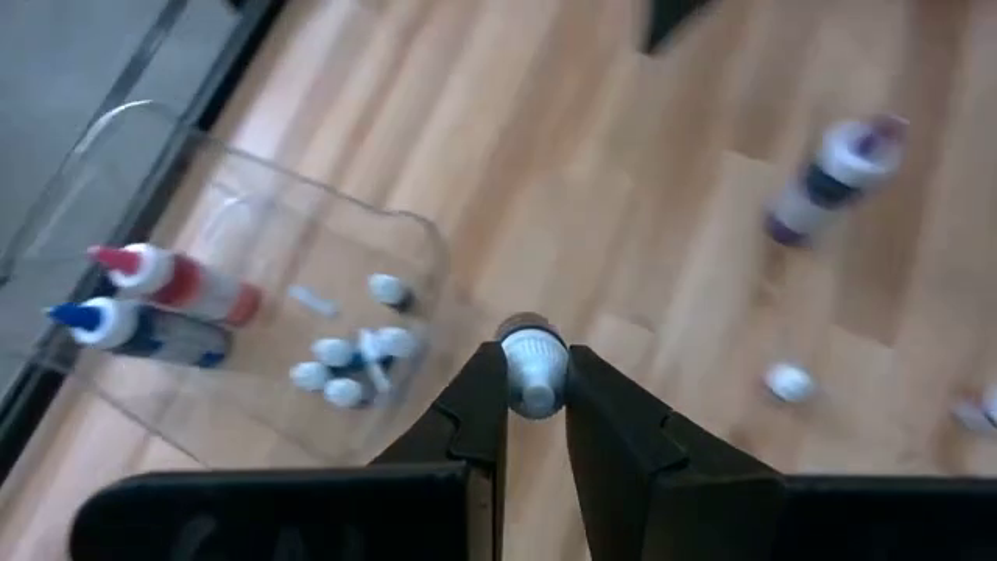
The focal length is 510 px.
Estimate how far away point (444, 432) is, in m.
0.067
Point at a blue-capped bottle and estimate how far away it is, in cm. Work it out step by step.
Location: (126, 328)
Edges: (48, 314), (229, 344)
Size in pixels = √((229 - 48)² + (344 - 314)²) = 183 px
Real size ≈ 11.2 cm
Distance = focal length · real size / size in pixels = 510 · 11.2 / 183 = 31.2 cm
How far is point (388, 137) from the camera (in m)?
0.412
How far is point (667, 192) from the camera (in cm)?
36.0
